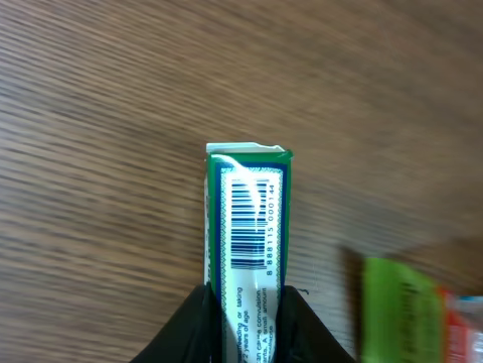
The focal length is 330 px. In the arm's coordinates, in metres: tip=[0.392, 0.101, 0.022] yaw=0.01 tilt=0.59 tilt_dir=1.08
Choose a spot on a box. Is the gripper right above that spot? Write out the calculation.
Box: at (247, 230)
Spot straight below the gripper: (244, 300)
Gap right in the image ≈ -0.005 m
Gap up in the image ≈ 0.021 m
Image right, in the arm's axes = (cos(yaw), sin(yaw)) = (cos(0.01), sin(0.01)) = (1.000, 0.010)
Image up, in the arm's axes = (-sin(yaw), cos(yaw)) = (-0.010, 1.000)
Move = gap right · image right + gap up · image up = -0.005 · (1.000, 0.010) + 0.021 · (-0.010, 1.000) = (-0.005, 0.021) m
New position = tip + move = (0.392, 0.101) + (-0.005, 0.021) = (0.387, 0.122) m
Length of the move = √((-0.005)² + 0.021²) = 0.022 m
Lined up (within 0.02 m)? 0.022 ≥ 0.02, so no
